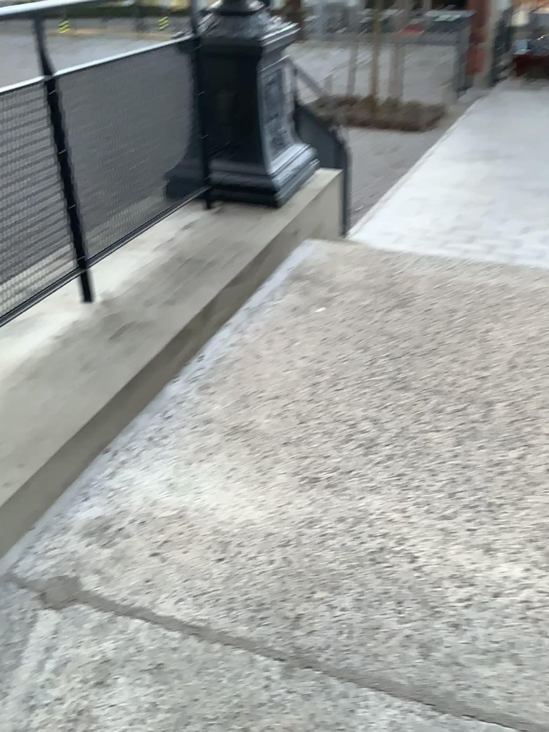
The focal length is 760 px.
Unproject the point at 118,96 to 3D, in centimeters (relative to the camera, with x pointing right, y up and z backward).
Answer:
(-59, 102, -289)

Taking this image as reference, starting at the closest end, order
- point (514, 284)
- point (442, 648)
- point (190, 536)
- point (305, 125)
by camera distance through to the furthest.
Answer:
point (442, 648)
point (190, 536)
point (514, 284)
point (305, 125)

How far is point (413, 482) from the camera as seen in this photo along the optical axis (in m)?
2.18

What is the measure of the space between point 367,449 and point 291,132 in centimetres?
281

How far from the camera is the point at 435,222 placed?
413 cm

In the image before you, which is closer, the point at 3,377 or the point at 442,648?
the point at 442,648

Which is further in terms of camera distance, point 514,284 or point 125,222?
point 514,284

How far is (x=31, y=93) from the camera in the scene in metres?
2.44

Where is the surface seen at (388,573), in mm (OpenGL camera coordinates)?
(282, -509, -1877)

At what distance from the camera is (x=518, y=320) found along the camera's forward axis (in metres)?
3.05

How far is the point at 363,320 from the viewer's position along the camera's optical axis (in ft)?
10.1

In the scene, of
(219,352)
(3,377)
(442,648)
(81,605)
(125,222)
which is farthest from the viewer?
(125,222)

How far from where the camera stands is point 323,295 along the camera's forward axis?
330 cm

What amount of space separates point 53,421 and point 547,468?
1.45 m

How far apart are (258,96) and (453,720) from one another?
301 centimetres

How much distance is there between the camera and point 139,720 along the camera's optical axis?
1.56 m

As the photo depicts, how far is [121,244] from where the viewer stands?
3.26 metres

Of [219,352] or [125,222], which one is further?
[125,222]

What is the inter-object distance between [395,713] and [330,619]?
0.89 ft

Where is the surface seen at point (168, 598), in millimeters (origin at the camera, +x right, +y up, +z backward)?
(-251, -551, -1831)

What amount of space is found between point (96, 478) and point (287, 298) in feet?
4.42

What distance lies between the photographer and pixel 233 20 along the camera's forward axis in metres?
3.55

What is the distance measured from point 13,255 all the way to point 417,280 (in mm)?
1765
